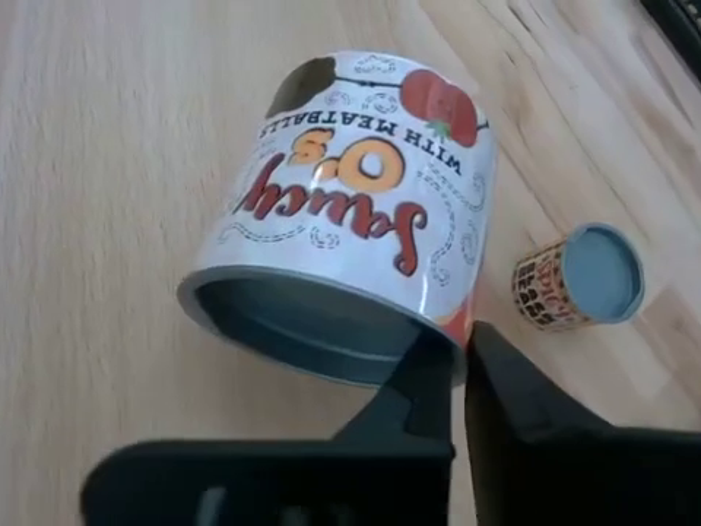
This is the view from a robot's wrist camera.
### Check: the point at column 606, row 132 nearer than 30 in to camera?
yes

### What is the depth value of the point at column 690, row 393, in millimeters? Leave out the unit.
328

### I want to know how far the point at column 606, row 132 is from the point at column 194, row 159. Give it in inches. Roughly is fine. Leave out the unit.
13

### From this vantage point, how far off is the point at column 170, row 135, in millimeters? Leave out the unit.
307

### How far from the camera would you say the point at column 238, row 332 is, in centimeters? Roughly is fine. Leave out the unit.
13

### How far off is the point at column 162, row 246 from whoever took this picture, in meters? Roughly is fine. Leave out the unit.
0.29

